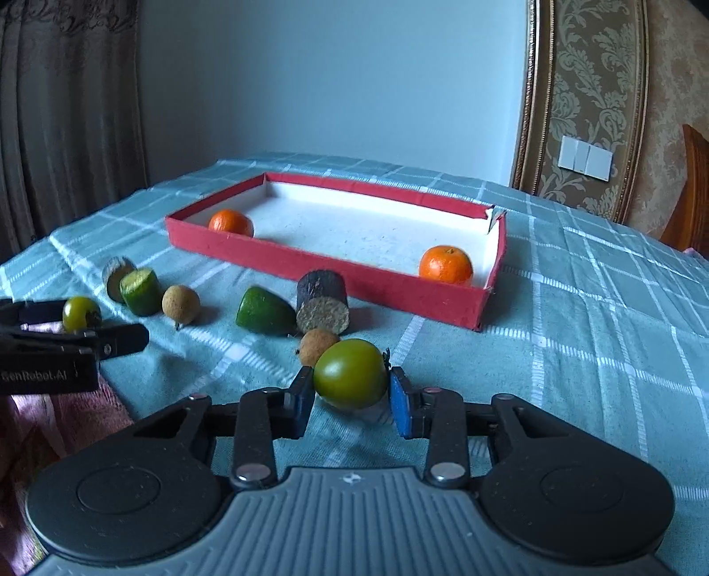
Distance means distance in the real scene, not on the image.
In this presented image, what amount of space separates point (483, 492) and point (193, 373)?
0.592ft

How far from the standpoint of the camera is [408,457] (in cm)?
14.5

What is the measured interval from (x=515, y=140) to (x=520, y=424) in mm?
906

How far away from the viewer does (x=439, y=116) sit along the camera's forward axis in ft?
2.580

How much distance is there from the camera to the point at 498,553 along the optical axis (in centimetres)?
3.4

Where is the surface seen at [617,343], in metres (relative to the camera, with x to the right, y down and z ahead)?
(0.228, 0.041, 0.213)

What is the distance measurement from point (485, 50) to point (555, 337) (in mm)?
836

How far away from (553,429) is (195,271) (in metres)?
0.295

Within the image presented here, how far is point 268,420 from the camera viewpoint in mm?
77

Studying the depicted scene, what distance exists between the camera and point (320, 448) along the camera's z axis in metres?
0.148

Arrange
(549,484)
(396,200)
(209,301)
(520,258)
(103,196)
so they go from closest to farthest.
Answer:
(549,484) < (209,301) < (520,258) < (396,200) < (103,196)

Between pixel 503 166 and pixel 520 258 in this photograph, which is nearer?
pixel 520 258

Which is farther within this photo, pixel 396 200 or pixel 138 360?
pixel 396 200

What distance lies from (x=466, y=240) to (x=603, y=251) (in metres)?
0.241

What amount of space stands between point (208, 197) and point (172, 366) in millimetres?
241

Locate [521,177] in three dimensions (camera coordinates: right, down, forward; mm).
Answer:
(449, -310, 751)

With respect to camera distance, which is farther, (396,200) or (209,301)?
(396,200)

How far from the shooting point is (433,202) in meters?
0.376

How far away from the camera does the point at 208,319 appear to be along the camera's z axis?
22.6 cm

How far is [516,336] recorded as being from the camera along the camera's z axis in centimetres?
22.2

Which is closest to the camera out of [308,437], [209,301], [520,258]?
[308,437]

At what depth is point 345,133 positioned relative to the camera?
0.863 metres

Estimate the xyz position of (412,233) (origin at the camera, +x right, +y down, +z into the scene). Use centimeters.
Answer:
(6.8, -6.8, 35.4)
